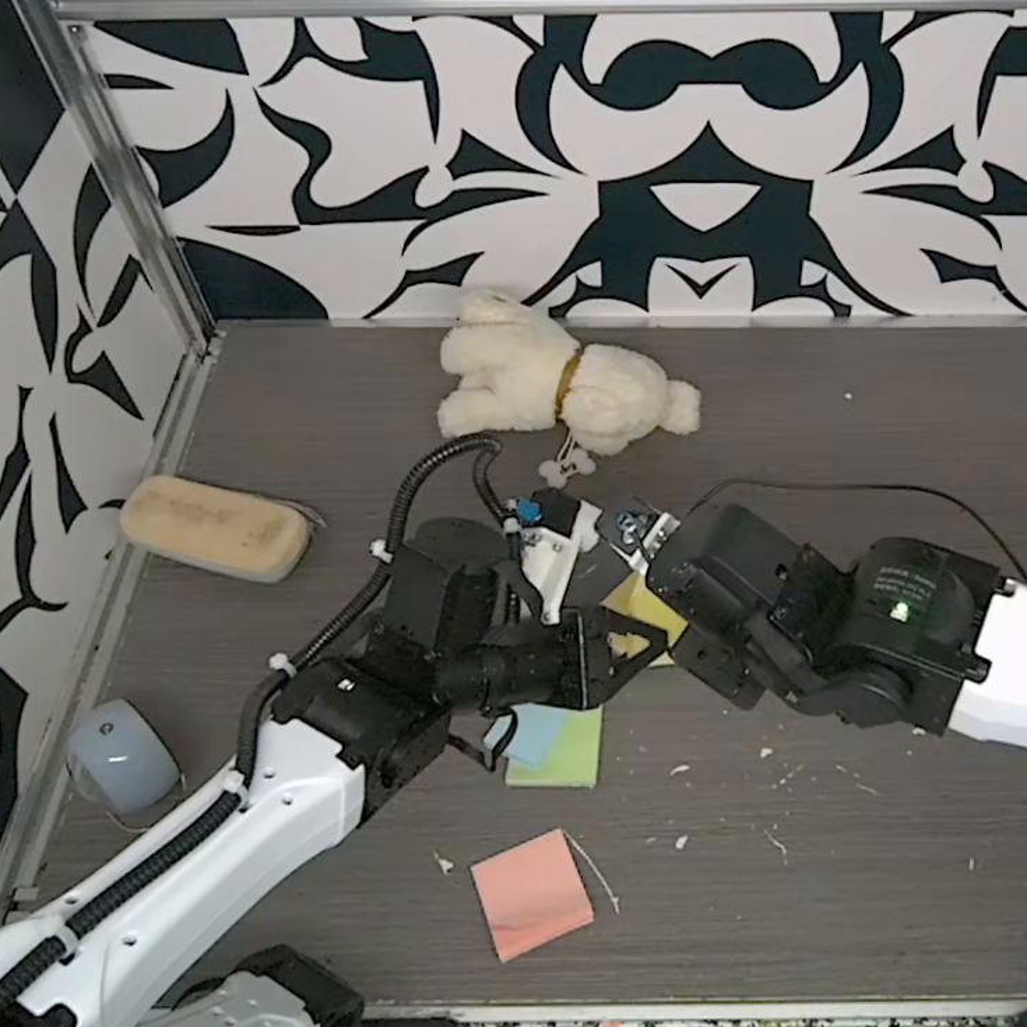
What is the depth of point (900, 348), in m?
1.24
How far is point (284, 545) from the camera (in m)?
0.99
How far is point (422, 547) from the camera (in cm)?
62.1
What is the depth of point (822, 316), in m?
1.26
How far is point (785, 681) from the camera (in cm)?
54.3
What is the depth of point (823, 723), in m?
0.93
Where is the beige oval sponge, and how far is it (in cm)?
(250, 534), 99.0 cm
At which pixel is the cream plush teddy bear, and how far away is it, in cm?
(506, 363), 105.3 cm
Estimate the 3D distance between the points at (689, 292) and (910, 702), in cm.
80.8
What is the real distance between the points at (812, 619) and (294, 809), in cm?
27.3
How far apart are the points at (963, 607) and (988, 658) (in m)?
0.03
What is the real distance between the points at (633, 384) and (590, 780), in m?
0.37
